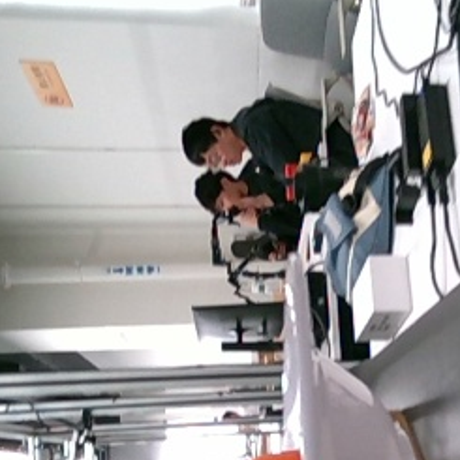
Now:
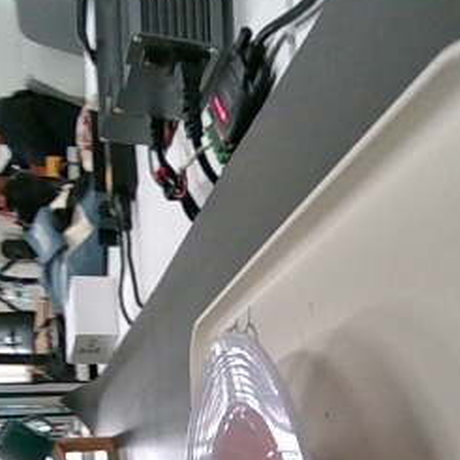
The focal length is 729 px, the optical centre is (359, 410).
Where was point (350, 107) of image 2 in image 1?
out of view
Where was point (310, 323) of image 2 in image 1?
out of view
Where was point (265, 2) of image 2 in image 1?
out of view
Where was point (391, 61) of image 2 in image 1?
out of view
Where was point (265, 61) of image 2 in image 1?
out of view
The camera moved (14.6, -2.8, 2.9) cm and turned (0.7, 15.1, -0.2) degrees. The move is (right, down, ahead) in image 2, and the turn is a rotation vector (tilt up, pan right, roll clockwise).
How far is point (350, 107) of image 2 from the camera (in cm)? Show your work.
In image 1: out of view, so can't triangulate
Estimated depth: about 27.0 cm
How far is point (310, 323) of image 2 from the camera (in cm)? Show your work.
In image 1: out of view, so can't triangulate
Estimated depth: about 30.9 cm
